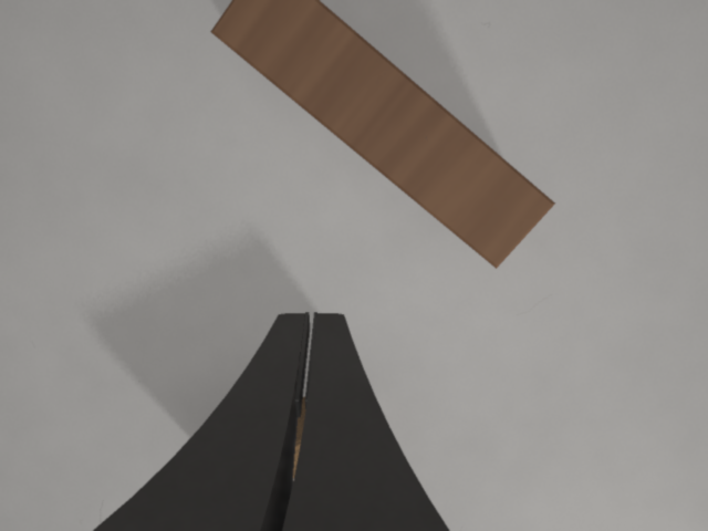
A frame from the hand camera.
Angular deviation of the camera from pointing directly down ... 13 deg
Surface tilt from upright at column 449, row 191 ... 90 deg
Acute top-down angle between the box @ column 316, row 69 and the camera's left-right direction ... 39 deg
